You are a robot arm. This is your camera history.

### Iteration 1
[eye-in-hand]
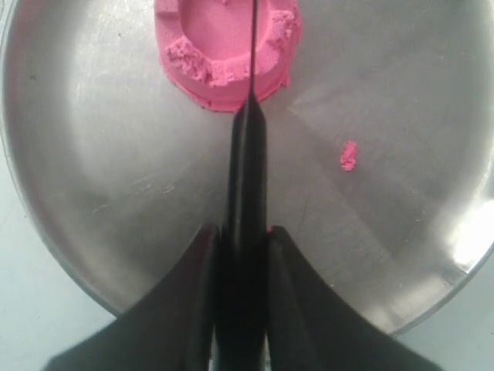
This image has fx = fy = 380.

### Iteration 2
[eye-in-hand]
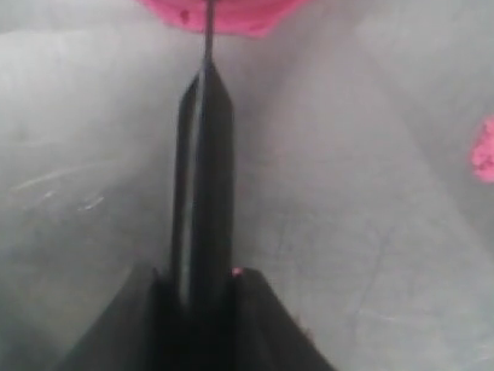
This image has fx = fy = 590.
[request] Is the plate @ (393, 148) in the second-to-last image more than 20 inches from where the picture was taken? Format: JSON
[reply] {"answer": false}
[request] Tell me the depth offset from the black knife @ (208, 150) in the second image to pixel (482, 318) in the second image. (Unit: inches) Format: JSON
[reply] {"answer_in": 1.2}
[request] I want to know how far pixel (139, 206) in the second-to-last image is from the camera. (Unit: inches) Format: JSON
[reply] {"answer_in": 7.3}
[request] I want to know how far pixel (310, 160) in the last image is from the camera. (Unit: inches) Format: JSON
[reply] {"answer_in": 5.4}
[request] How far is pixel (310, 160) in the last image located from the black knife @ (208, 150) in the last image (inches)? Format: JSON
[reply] {"answer_in": 1.3}
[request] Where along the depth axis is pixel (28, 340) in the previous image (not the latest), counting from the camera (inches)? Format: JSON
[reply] {"answer_in": 7.5}
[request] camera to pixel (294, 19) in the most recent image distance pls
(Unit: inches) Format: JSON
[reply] {"answer_in": 5.3}
